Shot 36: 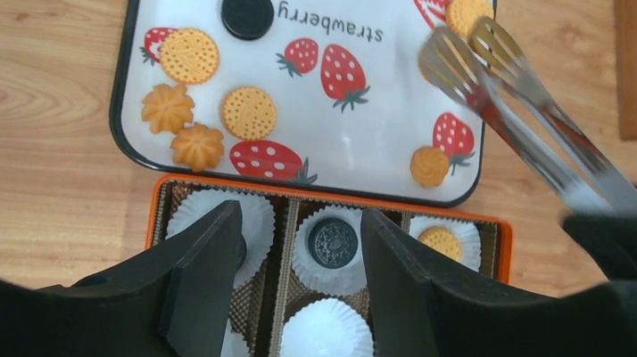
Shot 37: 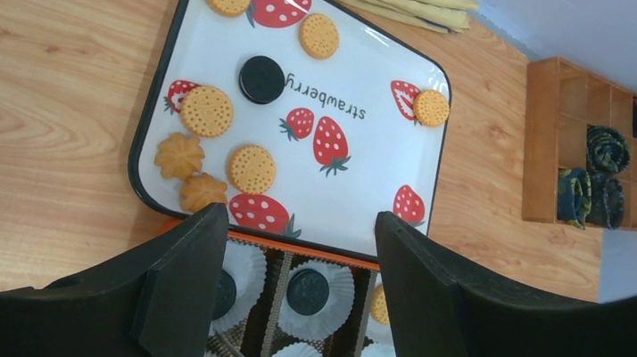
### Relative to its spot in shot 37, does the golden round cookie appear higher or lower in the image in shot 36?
higher

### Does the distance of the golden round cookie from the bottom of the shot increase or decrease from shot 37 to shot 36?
increase

